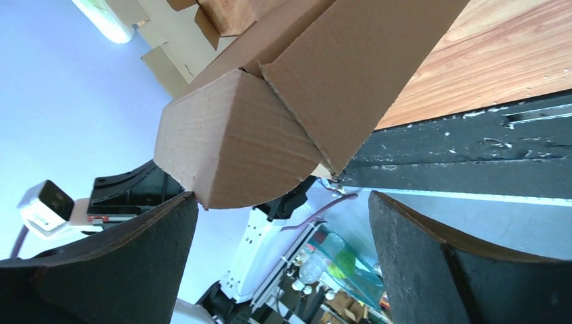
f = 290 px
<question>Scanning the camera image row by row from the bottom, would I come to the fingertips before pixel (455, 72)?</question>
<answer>yes</answer>
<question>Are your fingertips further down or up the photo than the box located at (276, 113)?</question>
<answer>down</answer>
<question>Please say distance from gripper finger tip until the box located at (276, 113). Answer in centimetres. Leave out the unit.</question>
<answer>5.0</answer>
